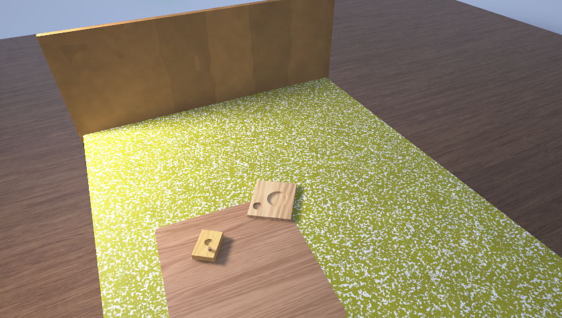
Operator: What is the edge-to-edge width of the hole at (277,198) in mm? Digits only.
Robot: 50
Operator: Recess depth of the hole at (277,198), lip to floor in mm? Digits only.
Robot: 5
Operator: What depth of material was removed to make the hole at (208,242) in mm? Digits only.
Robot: 5
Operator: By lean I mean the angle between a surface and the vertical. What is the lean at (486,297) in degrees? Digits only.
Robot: 90
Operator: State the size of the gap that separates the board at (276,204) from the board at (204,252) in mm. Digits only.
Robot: 72
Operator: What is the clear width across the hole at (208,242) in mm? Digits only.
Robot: 18
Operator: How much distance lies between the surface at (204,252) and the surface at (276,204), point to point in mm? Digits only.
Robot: 205
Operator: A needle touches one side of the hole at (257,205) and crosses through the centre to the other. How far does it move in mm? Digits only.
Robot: 24
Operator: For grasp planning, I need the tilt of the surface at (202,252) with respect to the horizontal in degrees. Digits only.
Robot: 1
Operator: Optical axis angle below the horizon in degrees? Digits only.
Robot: 39
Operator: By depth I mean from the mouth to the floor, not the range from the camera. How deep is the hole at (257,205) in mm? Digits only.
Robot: 6
